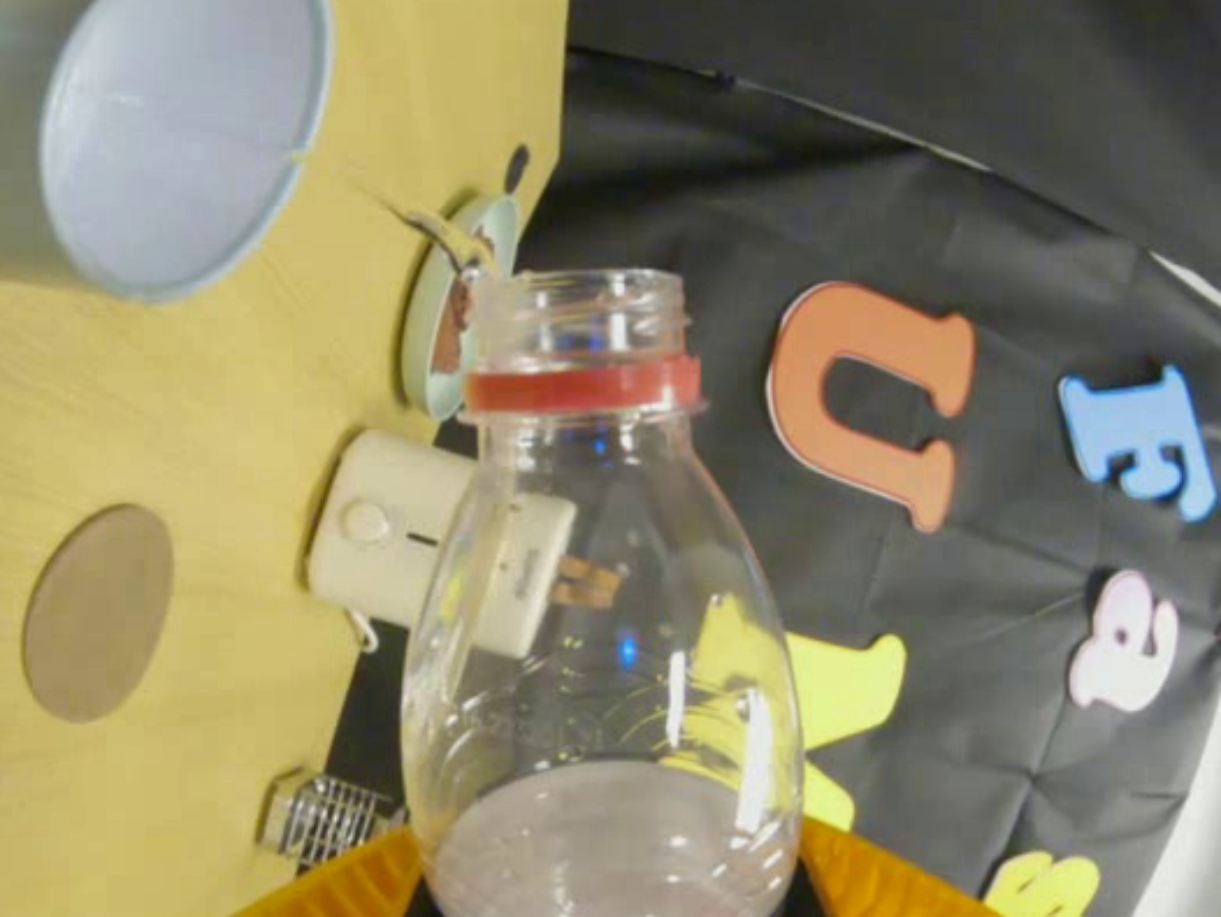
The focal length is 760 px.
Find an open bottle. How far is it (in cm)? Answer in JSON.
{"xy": [604, 697], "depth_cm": 9.5}
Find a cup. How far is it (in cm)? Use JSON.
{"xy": [66, 117], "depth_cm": 8.0}
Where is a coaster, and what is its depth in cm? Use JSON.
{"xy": [98, 609], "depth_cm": 29.5}
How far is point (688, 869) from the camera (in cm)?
9.4
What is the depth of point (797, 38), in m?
0.81
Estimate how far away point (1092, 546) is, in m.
1.00
